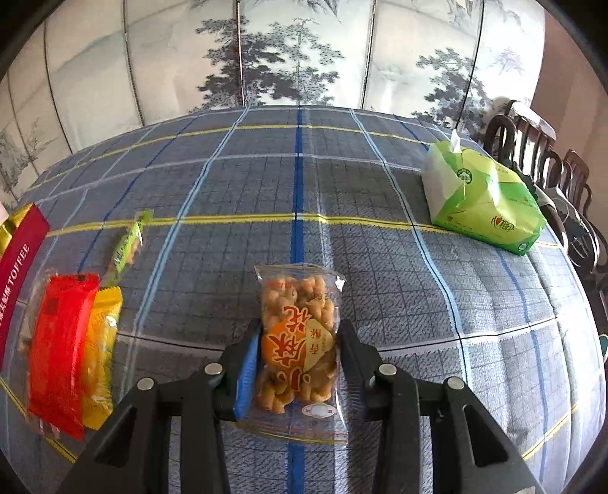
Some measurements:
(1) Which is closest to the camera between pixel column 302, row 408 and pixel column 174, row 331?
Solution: pixel column 302, row 408
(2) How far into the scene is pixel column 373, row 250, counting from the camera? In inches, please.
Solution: It's roughly 6.6 inches from the lens.
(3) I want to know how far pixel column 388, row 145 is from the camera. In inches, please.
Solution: About 11.4 inches.
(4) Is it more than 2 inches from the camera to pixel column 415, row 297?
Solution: Yes.
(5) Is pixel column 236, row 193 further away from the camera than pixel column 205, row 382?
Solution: Yes.
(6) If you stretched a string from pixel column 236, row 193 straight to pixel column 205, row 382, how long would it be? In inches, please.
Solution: It comes to 6.9 inches.
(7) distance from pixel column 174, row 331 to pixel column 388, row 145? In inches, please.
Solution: Approximately 13.3 inches.
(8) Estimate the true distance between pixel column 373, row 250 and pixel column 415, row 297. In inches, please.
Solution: About 1.9 inches, straight-line.
